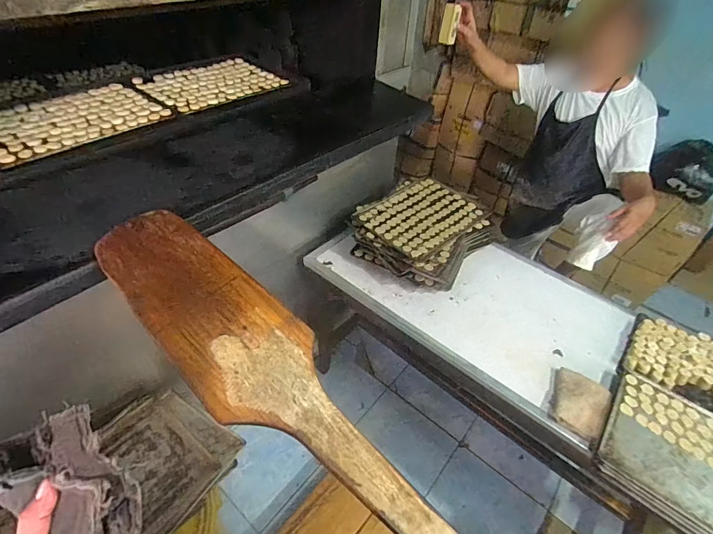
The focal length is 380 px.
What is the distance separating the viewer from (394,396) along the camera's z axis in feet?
6.083

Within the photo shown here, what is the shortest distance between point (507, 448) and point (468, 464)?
18.7 centimetres

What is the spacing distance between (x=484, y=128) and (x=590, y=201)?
1.165 metres

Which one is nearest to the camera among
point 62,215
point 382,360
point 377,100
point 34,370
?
point 62,215

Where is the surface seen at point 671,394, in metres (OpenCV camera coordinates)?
(0.876, 0.355, 1.054)

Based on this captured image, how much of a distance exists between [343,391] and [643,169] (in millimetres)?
1615

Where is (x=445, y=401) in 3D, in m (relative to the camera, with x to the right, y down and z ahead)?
(0.425, 0.647, 1.818)

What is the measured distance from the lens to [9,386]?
104.9 centimetres

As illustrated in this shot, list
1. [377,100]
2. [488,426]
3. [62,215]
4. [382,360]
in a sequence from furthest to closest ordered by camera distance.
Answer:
[382,360]
[488,426]
[377,100]
[62,215]

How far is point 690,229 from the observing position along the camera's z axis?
82.42 inches

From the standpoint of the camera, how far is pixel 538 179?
5.566 feet

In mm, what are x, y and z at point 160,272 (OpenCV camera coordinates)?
(-314, 10, 608)

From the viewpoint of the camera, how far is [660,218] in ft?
6.947

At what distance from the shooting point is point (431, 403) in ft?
5.989

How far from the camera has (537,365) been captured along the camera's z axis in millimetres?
1150

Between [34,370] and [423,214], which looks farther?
[423,214]

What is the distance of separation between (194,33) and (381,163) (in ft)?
4.480

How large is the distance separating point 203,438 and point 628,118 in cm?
182.0

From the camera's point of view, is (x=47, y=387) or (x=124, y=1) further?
(x=47, y=387)

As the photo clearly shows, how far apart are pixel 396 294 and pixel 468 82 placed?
1835mm

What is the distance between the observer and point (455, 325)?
1.212m

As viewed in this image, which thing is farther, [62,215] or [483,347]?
[483,347]

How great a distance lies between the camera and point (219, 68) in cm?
144.4
